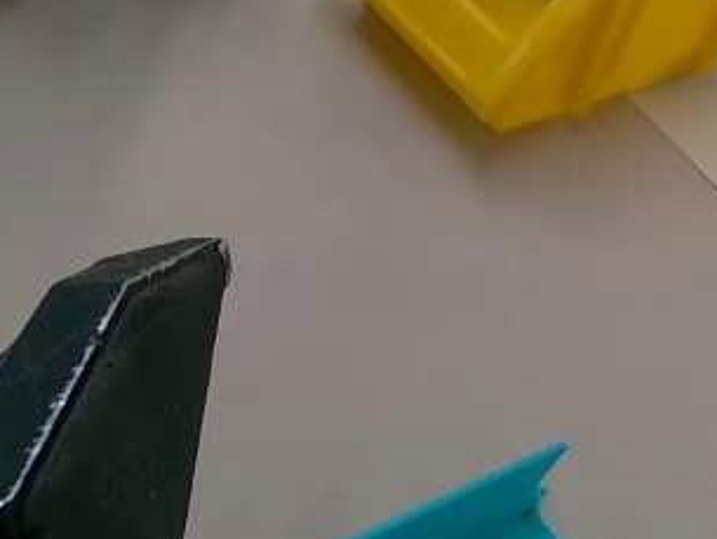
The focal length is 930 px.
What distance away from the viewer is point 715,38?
1.277ft

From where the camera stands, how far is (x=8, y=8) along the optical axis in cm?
34.7

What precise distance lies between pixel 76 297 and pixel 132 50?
11.21 inches

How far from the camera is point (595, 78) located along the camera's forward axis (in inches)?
13.99

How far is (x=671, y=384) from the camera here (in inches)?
10.88

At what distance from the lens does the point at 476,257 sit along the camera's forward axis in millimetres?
301

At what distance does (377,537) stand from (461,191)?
0.469ft

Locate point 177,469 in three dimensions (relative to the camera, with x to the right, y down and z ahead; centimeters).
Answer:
(-1.6, 1.8, 8.6)

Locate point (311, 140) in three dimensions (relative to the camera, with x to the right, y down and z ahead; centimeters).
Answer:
(-1.6, -4.5, 32.6)

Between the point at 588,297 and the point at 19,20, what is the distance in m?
0.227

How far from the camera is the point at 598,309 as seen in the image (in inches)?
11.58

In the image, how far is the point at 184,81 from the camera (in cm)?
33.5

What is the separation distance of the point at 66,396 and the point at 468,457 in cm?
19.2

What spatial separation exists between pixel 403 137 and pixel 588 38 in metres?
0.078

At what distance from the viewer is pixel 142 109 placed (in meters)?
0.321

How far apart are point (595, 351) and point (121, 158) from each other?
0.162m

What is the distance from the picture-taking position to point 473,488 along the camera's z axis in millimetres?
223

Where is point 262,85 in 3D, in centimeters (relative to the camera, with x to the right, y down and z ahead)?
(-3.5, -6.7, 34.1)
